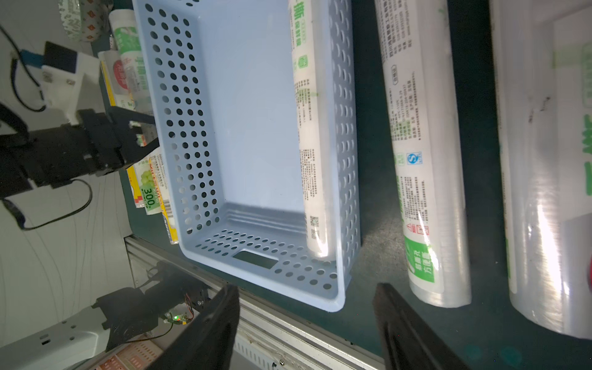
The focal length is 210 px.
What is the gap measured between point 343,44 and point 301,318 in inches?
13.70

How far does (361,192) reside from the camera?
23.8 centimetres

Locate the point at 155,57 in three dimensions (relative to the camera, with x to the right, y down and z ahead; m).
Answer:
(-0.187, -0.147, 0.265)

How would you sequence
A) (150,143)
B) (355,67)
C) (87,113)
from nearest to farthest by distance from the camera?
(355,67) → (87,113) → (150,143)

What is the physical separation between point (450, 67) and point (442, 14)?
34 mm

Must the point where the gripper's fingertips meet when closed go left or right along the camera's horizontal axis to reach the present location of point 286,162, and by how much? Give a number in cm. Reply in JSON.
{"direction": "left", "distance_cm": 2.5}

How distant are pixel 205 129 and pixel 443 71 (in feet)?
1.004

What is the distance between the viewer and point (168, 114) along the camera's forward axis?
28.6 cm

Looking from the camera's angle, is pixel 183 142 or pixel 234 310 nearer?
pixel 234 310

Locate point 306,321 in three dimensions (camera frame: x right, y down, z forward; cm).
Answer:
(0.7, 20.4, 32.3)

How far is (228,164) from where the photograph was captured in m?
0.339

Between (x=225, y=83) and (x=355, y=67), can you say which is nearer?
(x=355, y=67)

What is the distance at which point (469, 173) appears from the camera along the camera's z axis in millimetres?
185

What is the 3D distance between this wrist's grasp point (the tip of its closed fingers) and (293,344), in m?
0.312

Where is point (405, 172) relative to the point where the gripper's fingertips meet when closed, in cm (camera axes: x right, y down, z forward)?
(8.0, -5.7, 7.6)

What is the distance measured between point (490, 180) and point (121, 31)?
0.503 m

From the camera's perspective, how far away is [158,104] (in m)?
0.272

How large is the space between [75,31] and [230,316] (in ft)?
2.028

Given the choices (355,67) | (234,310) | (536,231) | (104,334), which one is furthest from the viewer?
(104,334)

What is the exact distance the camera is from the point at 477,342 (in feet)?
0.671

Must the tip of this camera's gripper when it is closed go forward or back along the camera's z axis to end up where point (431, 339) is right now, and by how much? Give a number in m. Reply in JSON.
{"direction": "back", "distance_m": 0.030}

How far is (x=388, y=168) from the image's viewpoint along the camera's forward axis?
21.8 cm

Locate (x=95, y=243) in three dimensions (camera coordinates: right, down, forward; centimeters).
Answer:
(-58.1, 16.5, 58.6)

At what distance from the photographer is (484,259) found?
19.1 cm

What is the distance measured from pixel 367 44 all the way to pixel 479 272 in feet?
0.757

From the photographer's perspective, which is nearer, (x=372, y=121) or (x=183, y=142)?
(x=372, y=121)

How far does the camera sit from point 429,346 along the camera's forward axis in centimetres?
6.1
